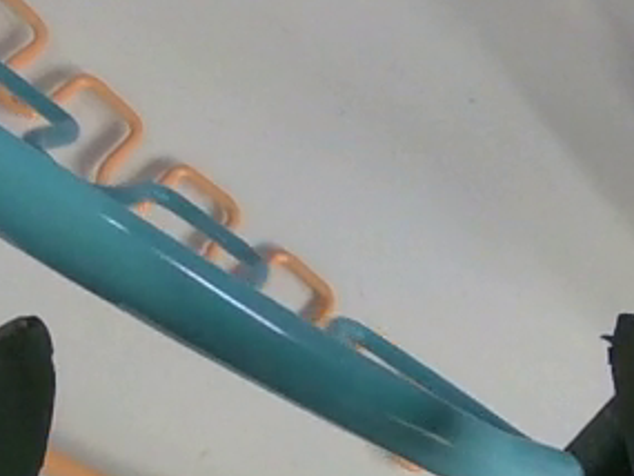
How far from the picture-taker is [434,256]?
1.287 ft

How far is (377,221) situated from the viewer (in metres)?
0.385

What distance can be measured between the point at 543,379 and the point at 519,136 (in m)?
0.110

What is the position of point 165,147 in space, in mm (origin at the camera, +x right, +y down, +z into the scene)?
(-56, -34, 357)

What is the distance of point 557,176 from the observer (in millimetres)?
433

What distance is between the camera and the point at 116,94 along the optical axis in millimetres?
355

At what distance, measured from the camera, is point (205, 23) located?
14.95 inches

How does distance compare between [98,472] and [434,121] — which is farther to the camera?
[434,121]

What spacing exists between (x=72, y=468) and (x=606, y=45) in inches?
12.84

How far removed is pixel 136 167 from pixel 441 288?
13.1 cm

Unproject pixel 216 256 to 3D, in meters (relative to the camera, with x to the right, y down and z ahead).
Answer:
(-0.036, 0.007, 0.351)

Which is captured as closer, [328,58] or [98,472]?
[98,472]

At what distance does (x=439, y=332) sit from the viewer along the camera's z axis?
0.382 metres

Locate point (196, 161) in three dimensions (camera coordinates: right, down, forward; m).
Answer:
(-0.045, -0.029, 0.360)

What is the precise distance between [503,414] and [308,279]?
98 mm

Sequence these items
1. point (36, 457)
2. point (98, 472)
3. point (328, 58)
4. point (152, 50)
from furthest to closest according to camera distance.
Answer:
point (328, 58) > point (152, 50) > point (98, 472) > point (36, 457)

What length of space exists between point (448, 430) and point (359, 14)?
0.299 metres

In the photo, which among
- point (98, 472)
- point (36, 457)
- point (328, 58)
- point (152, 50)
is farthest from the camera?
point (328, 58)

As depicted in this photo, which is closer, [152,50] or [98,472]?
[98,472]

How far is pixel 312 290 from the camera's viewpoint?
1.194 feet

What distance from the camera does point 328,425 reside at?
13.77 inches

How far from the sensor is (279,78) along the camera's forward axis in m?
0.386
